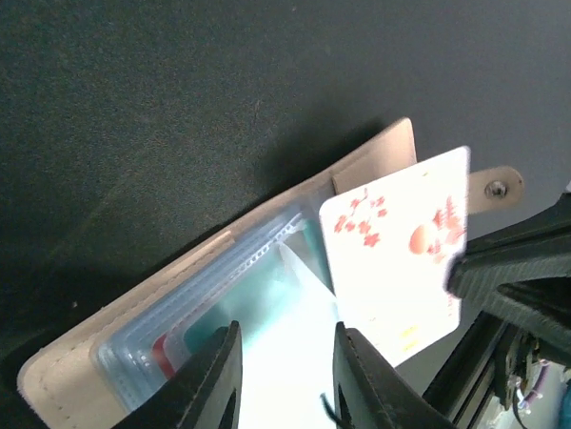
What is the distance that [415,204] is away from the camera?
11.9cm

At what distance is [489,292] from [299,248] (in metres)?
0.079

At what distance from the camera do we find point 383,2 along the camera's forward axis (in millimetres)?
153

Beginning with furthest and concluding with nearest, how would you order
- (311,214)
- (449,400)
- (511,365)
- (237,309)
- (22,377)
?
(511,365) → (449,400) → (311,214) → (237,309) → (22,377)

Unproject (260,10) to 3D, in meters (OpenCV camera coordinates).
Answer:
(-0.007, -0.060, 0.110)

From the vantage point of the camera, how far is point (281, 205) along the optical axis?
4.67 inches

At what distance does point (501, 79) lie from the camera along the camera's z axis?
26.5 centimetres

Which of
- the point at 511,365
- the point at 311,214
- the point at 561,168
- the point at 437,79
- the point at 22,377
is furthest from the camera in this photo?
the point at 561,168

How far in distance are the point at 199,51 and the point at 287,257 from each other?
0.202ft

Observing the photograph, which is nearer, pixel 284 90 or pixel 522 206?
pixel 284 90

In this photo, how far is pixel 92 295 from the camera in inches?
3.30

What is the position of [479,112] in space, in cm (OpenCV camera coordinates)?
(12.5, -6.5, 24.0)

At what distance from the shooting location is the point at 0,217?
0.071m

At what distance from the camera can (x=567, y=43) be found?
1.336ft

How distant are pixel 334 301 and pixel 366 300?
0.012 meters

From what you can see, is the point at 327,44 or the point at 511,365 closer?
the point at 327,44

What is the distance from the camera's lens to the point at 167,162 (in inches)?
3.69

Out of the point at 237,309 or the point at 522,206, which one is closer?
the point at 237,309

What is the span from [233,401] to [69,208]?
58 millimetres

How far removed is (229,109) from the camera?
10.5 centimetres

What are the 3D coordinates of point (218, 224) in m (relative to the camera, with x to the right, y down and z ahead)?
(-0.019, 0.003, 0.106)

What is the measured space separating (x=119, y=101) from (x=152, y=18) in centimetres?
2.2

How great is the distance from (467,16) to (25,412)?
26.2 centimetres
